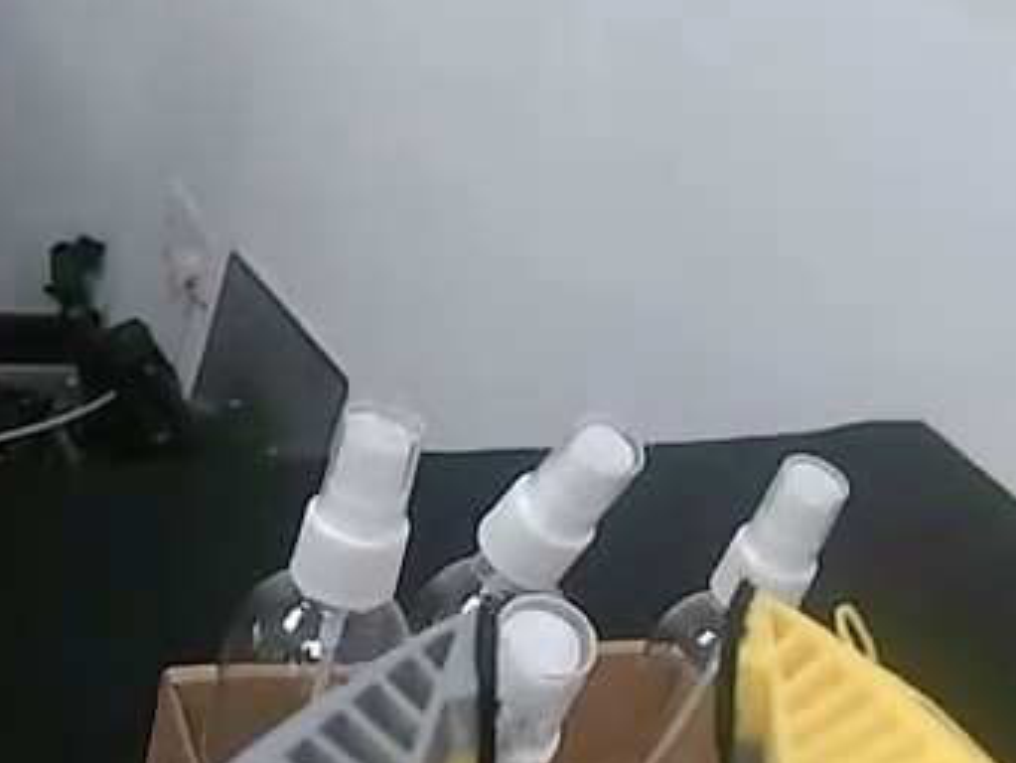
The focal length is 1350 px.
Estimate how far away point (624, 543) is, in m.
0.556
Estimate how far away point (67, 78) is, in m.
1.590
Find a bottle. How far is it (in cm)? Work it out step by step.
Location: (540, 523)
Edges: (495, 507), (568, 569)
Size in pixels = sqrt((568 - 495)^2 + (569 - 507)^2) = 96 px
True size ≈ 2.2 cm
Distance = focal length * true size / size in pixels = 1350 * 2.2 / 96 = 30.9 cm
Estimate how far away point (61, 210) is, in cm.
166.7
